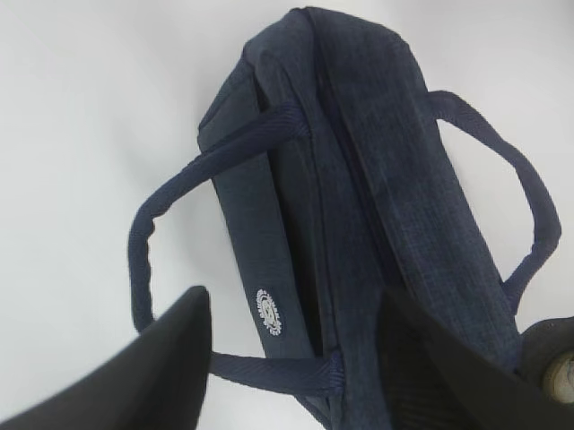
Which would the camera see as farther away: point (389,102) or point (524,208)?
point (524,208)
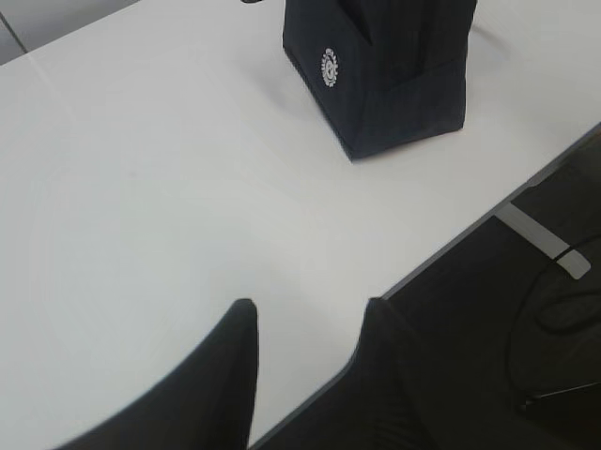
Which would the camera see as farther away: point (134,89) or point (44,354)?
point (134,89)
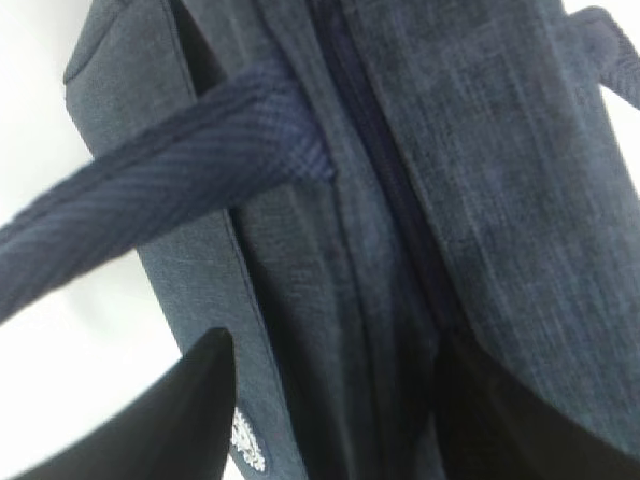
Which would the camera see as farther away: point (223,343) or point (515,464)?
point (223,343)
